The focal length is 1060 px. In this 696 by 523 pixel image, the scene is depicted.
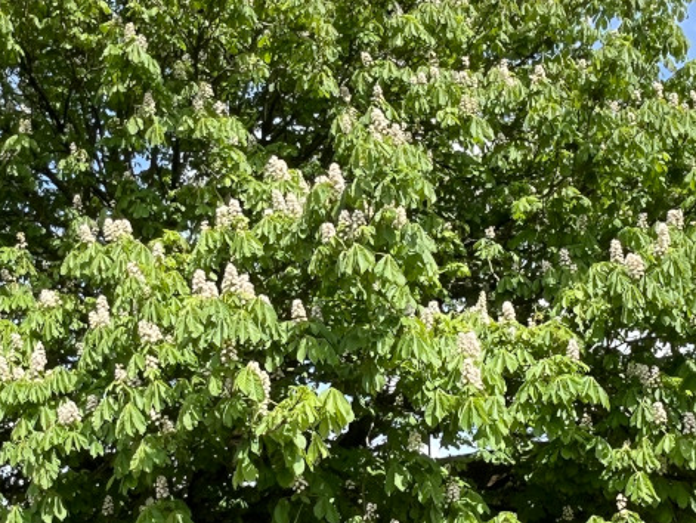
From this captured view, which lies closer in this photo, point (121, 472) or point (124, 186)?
point (121, 472)

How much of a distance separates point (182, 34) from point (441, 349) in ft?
15.7

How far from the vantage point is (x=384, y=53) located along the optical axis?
11413 millimetres

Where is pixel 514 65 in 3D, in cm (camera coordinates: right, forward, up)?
(190, 1234, 223)

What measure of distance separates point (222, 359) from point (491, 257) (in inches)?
162

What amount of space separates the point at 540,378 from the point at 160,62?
4.99 m

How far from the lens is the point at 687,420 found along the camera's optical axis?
27.2 feet

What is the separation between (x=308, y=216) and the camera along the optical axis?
7550mm

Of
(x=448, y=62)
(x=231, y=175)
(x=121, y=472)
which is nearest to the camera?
(x=121, y=472)

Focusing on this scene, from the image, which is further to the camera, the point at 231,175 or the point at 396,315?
the point at 231,175

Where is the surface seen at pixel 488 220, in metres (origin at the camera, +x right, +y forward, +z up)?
(1.47, 11.25, 0.42)

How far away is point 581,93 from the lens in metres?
11.0

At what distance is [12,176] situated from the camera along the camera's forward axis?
1068 centimetres

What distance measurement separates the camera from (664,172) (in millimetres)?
10078

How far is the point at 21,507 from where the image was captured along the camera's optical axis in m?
8.00

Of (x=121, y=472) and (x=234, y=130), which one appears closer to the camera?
(x=121, y=472)

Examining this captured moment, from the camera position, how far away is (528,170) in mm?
11171

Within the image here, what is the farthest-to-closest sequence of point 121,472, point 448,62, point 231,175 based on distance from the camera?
point 448,62, point 231,175, point 121,472

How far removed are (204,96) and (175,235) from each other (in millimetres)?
1835

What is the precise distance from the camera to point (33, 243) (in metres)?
10.6

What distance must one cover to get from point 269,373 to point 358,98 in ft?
12.9

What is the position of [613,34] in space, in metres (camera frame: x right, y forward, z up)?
(2.82, 11.54, 2.40)

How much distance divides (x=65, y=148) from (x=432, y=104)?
3908mm
